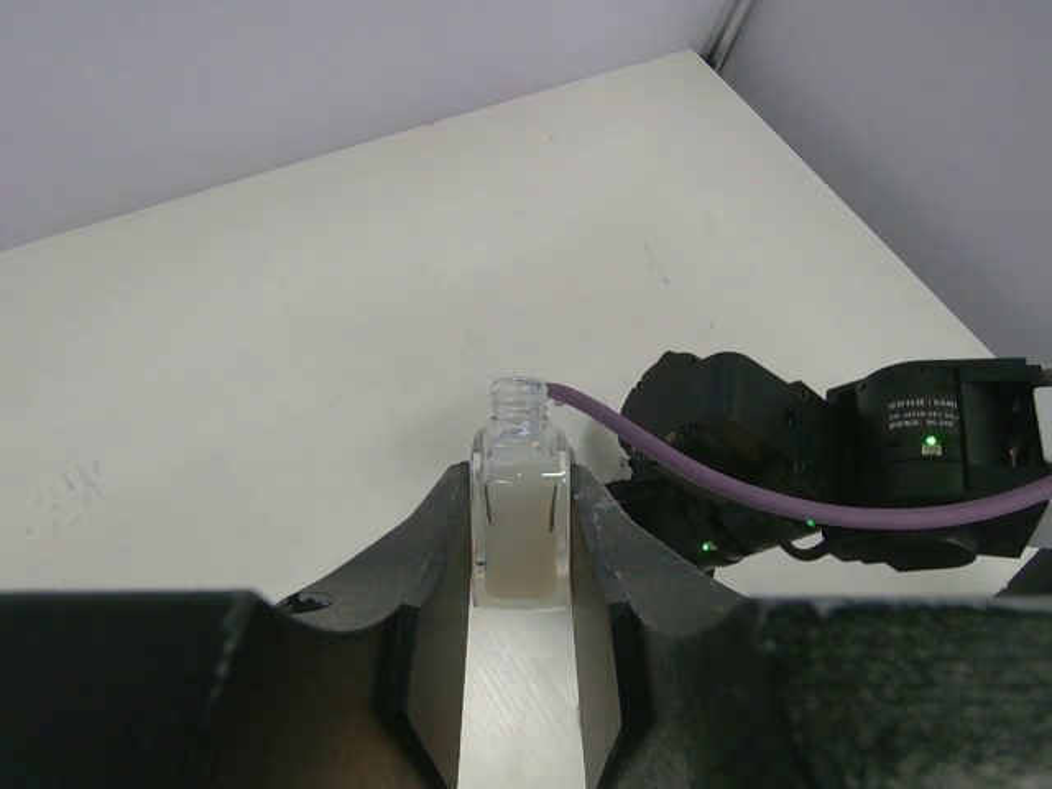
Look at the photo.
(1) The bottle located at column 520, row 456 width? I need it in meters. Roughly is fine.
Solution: Somewhere near 0.02 m.
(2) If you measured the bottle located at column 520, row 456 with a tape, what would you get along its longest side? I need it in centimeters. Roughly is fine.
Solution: Roughly 5 cm at its longest.
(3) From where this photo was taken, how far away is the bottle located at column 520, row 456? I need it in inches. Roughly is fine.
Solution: Looks like 5 in.
